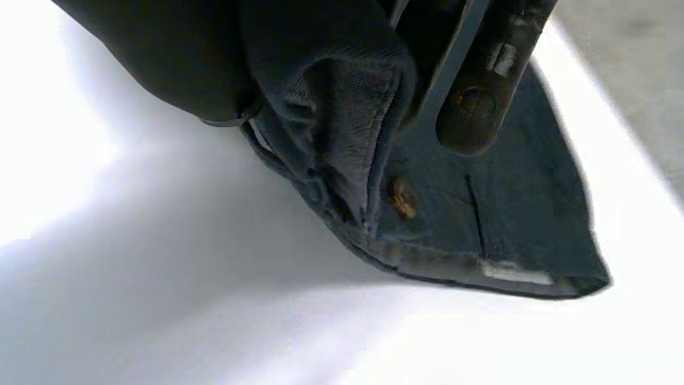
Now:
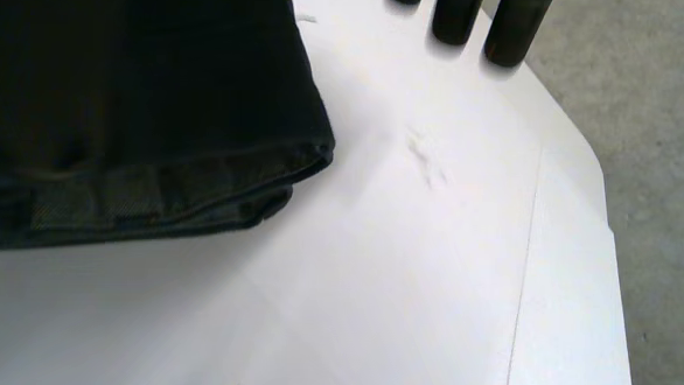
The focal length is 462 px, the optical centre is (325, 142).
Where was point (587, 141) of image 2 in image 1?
out of view
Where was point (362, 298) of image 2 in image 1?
out of view
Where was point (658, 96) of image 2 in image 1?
out of view
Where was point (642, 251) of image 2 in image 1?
out of view
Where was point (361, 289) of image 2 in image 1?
out of view
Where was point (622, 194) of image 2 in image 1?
out of view
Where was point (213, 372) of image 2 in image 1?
out of view
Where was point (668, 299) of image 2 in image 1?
out of view
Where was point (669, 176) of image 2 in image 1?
out of view
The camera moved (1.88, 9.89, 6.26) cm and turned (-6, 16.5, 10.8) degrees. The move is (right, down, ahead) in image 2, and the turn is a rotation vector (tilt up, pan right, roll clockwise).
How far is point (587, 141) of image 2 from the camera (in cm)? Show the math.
In image 1: out of view, so can't triangulate
Depth by eye ≈ 62.6 cm
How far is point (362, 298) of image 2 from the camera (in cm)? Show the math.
In image 1: out of view, so can't triangulate
Depth by eye ≈ 20.6 cm
